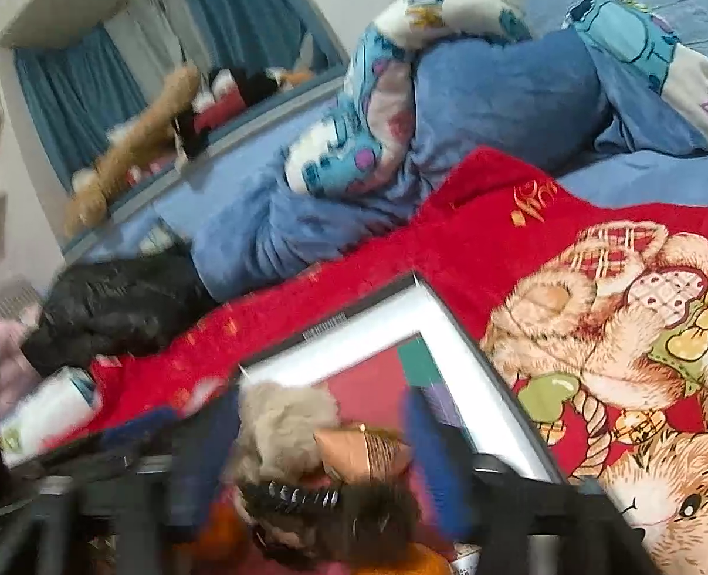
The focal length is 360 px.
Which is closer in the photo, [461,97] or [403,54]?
[461,97]

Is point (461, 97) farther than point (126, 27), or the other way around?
point (126, 27)

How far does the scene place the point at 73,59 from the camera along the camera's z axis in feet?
4.638

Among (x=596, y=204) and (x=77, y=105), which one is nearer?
(x=596, y=204)

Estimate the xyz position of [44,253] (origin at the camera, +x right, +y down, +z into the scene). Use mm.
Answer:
(-1435, -181, 1223)

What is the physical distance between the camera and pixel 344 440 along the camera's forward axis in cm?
15.5

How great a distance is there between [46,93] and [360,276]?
7.203 ft

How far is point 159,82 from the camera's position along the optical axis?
1563 mm

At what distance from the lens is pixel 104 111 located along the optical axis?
1.576 metres

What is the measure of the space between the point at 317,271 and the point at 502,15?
1.910 ft

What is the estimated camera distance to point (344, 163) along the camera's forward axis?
0.626 metres

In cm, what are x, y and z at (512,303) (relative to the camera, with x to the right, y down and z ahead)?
(12.3, 1.1, 26.0)

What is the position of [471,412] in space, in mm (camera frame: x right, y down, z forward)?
(67, 69, 187)

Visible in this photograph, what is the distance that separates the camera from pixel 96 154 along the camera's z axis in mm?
1598

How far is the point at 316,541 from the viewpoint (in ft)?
0.423

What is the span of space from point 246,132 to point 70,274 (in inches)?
28.93

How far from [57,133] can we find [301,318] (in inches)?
76.00

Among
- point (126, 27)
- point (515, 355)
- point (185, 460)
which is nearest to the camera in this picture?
point (185, 460)

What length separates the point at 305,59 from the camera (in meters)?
1.308

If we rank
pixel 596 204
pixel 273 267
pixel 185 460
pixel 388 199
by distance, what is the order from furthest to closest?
pixel 273 267
pixel 388 199
pixel 596 204
pixel 185 460

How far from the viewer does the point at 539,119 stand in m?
0.439

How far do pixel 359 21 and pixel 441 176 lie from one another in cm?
88.9

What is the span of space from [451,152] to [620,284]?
0.383m
